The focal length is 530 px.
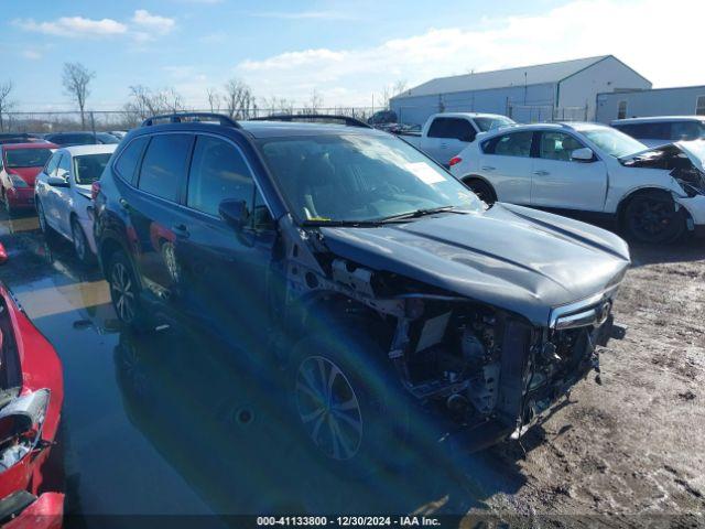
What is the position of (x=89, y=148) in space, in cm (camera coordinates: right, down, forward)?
(-425, -188, 858)

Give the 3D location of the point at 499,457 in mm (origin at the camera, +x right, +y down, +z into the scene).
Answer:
(909, 1195, 3279)

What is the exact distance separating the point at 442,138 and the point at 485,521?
495 inches

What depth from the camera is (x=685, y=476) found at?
10.0 ft

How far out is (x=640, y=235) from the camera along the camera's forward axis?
26.7ft

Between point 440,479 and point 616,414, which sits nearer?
point 440,479

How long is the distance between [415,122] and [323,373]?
1762 inches

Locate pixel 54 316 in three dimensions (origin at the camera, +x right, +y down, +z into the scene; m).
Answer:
(-3.31, 0.58, 5.89)

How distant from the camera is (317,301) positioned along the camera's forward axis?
3092 mm

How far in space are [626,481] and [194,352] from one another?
3480 mm

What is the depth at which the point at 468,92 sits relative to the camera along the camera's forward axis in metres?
46.1

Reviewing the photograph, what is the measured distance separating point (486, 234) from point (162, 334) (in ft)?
11.3

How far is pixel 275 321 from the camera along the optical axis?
3.38 meters

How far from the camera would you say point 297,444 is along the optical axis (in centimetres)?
345

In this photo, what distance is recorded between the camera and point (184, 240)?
13.0ft

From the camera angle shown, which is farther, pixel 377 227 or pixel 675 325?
pixel 675 325

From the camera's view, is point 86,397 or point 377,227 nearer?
point 377,227

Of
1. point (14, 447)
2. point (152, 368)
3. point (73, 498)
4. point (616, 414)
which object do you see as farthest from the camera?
point (152, 368)

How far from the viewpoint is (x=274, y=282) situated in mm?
3314

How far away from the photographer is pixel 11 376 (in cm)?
262

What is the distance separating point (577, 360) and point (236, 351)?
2.22 metres

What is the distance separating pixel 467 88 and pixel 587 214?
138 feet

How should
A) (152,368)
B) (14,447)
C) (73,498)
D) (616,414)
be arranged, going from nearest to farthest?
(14,447) < (73,498) < (616,414) < (152,368)
